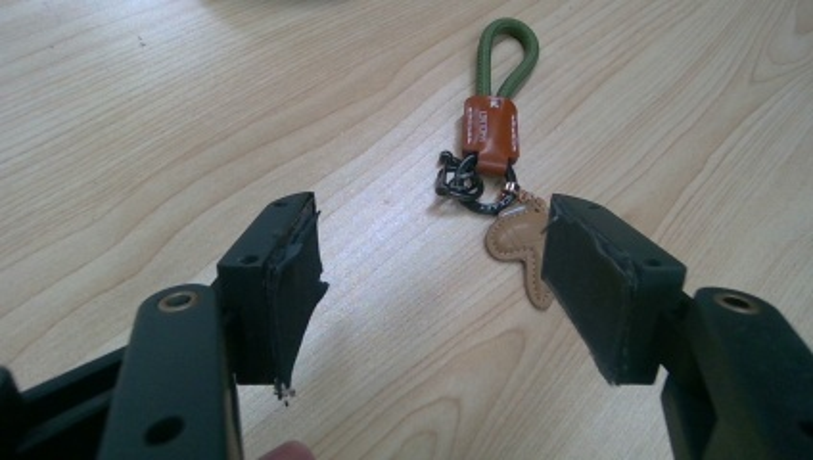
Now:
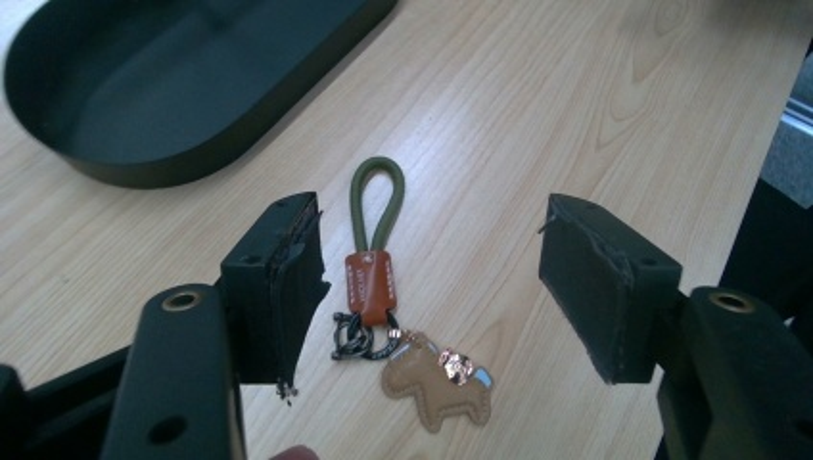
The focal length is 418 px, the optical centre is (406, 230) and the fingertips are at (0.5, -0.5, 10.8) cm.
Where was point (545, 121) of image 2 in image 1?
[695, 43]
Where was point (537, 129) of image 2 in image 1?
[686, 47]
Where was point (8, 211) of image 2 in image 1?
out of view
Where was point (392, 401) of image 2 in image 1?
[494, 263]
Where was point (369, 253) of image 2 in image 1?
[495, 99]
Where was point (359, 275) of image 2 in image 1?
[482, 116]
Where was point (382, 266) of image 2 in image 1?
[508, 116]
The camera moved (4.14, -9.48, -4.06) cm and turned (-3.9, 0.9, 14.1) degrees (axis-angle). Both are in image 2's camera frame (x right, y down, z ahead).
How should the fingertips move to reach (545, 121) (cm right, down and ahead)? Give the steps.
Same point in image 1: (695, 43)
Lens distortion: small
Without the rotation = (695, 43) rotated by (3.9, -0.9, -14.1) degrees = (637, -57)
Shift in y = -57 - 121 = -178 px
Pixels from centre = -57 - 230 = -287 px
Depth = (focal length * move down - pixels from centre * move ahead) / shift = (418 * (-9.48) - (-287) * (-4.06)) / (-178) = (-3962.64 - 1165.22) / (-178) = -5127.86 / (-178) = 28.8 cm
Right of the camera = (x - centre x) * depth / focal length = (545 - 406) * 28.8 / 418 = 9.6 cm
Down from the camera = (y - centre y) * depth / focal length = (121 - 230) * 28.8 / 418 = -7.5 cm
Offset = (right, down, depth) - fingertips = (9.6, -7.5, 28.8) - (0.5, -0.5, 10.8) = (9.1, -7.0, 18.0) cm
Between the fingers? no
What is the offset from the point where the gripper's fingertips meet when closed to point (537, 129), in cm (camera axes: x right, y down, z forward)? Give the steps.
Same point in image 1: (686, 47)
Lens distortion: small
Without the rotation = (686, 47) rotated by (3.9, -0.9, -14.1) degrees = (629, -51)
Shift in y = -51 - 129 = -180 px
Pixels from centre = -51 - 230 = -281 px
Depth = (focal length * move down - pixels from centre * move ahead) / shift = (418 * (-9.48) - (-281) * (-4.06)) / (-180) = (-3962.64 - 1140.86) / (-180) = -5103.5 / (-180) = 28.4 cm
Right of the camera = (x - centre x) * depth / focal length = (537 - 406) * 28.4 / 418 = 8.9 cm
Down from the camera = (y - centre y) * depth / focal length = (129 - 230) * 28.4 / 418 = -6.9 cm
Offset = (right, down, depth) - fingertips = (8.9, -6.9, 28.4) - (0.5, -0.5, 10.8) = (8.4, -6.4, 17.6) cm
Between the fingers? no
